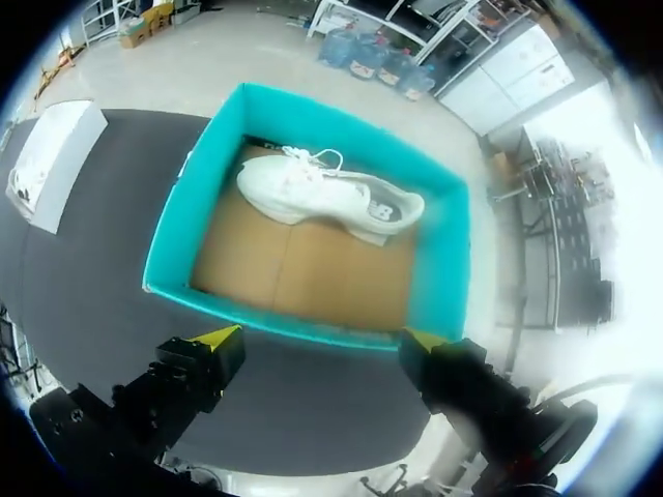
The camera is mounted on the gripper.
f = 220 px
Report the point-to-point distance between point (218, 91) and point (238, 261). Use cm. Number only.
157.6
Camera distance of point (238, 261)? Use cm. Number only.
32.5
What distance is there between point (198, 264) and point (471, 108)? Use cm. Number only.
297.4
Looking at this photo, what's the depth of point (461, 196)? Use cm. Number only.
32.7
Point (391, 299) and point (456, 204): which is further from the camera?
point (391, 299)
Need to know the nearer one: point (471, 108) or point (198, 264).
point (198, 264)
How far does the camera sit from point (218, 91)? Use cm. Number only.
114.3
